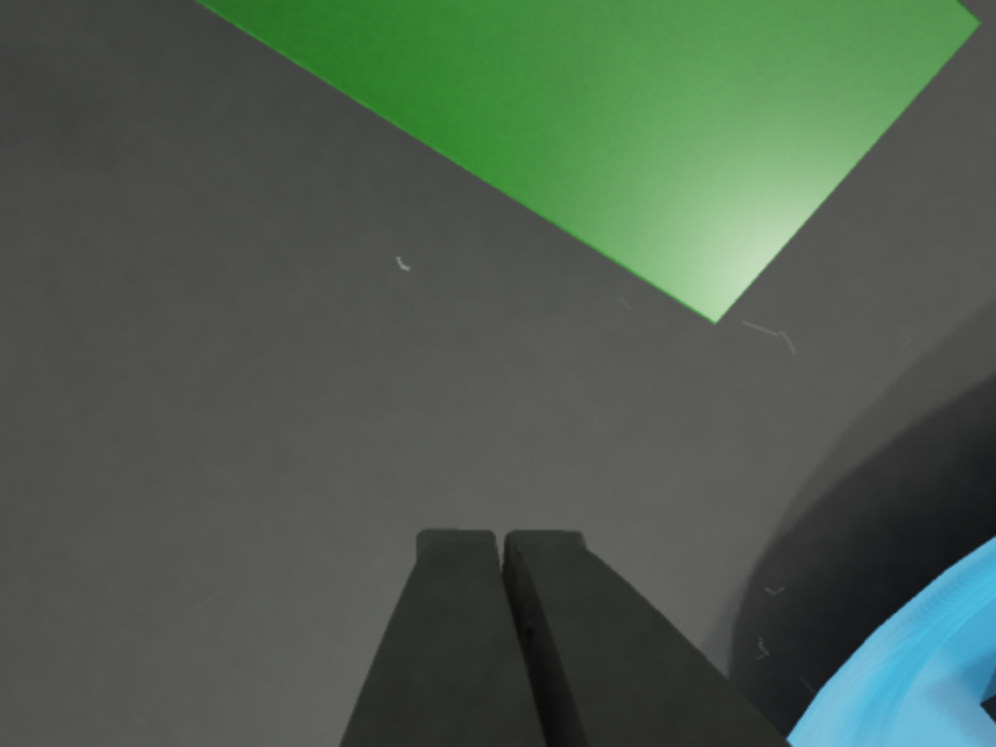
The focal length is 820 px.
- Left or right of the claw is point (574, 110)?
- right
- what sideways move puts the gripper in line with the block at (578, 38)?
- right by 1.0 centimetres
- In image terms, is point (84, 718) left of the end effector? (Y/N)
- Y
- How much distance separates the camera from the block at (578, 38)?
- 10.1 centimetres
